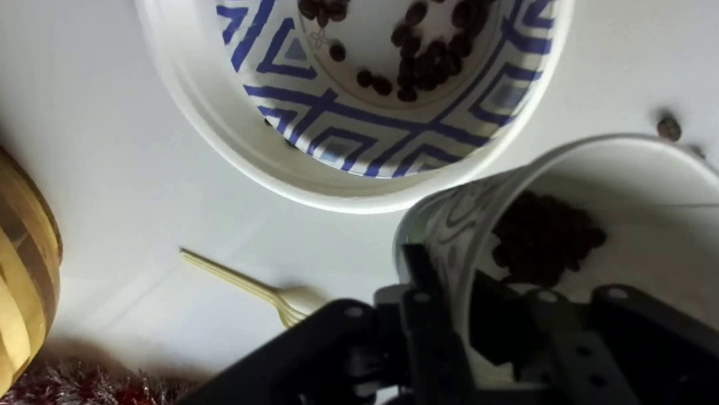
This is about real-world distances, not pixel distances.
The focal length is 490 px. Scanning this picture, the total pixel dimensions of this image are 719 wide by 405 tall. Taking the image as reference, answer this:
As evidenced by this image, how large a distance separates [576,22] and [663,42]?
1.34 inches

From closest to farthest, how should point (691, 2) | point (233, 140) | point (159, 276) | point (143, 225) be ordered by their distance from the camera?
1. point (691, 2)
2. point (233, 140)
3. point (143, 225)
4. point (159, 276)

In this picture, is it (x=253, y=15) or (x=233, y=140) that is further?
(x=233, y=140)

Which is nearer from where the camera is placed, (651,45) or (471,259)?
(471,259)

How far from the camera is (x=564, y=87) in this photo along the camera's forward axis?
226 millimetres

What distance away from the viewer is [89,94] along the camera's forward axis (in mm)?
349

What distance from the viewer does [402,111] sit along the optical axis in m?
0.256

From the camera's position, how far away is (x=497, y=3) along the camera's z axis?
0.702ft

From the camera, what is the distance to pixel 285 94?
254 mm

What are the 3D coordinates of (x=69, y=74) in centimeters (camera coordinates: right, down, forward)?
(-20.7, -9.1, 34.7)

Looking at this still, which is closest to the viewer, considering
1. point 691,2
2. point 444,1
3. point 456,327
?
point 456,327

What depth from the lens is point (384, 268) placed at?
1.053 ft

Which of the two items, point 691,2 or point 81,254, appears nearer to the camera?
point 691,2

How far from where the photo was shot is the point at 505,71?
0.669 feet

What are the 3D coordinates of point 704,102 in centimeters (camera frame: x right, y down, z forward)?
(14.2, -4.1, 20.8)

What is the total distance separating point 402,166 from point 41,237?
0.343 m

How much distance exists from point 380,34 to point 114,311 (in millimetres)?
410

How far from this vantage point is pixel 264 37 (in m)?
0.250

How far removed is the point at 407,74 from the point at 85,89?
0.796ft

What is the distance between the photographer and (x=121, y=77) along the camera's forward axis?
1.080 ft

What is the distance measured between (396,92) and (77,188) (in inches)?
12.12

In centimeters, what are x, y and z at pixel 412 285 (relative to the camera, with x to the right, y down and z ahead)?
(1.5, 2.3, 13.6)

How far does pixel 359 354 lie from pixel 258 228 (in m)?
0.244
